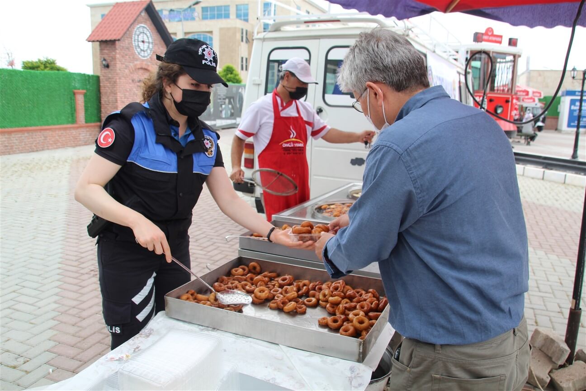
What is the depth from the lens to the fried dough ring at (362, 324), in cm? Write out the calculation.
Edge pixels: (351, 323), (370, 323)
Physical span across the view ≈ 8.6 cm
Apparent span = 370 - 351 = 19 px
Focal length ≈ 430 px
Distance = focal length * physical span / apparent span = 430 * 8.6 / 19 = 194.6 cm
